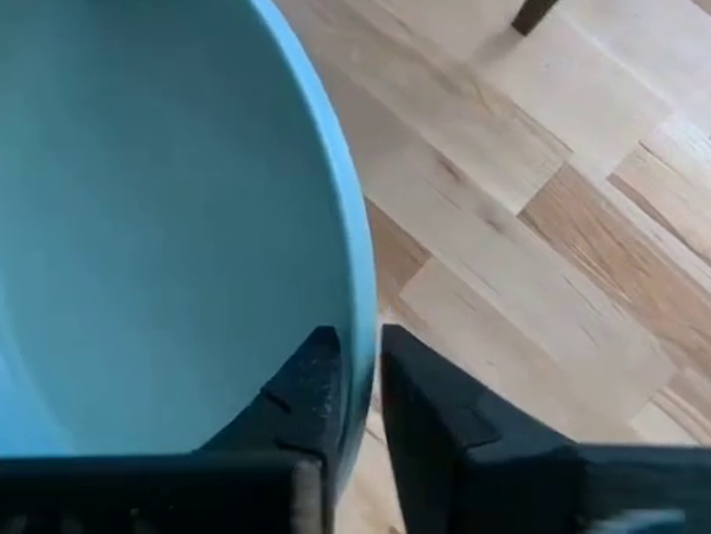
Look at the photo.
Which of point [246, 221] and point [500, 24] is the camera farther from?
(a) point [500, 24]
(b) point [246, 221]
(a) point [500, 24]

Need the closer of point [50, 310] and point [446, 67] to the camera.
(a) point [50, 310]
(b) point [446, 67]
(a) point [50, 310]

Who's closer to the camera, point [166, 336] or point [536, 310]?
(a) point [166, 336]
(b) point [536, 310]
(a) point [166, 336]

Give me the range from the camera to point [142, 213].
(a) 6.7 centimeters
(b) 14.4 centimeters
(b) 14.4 centimeters

Point [536, 310] and point [142, 213]: distance?
(a) 53.0 centimeters
(b) 21.7 centimeters
(c) 33.9 centimeters
(b) 21.7 centimeters

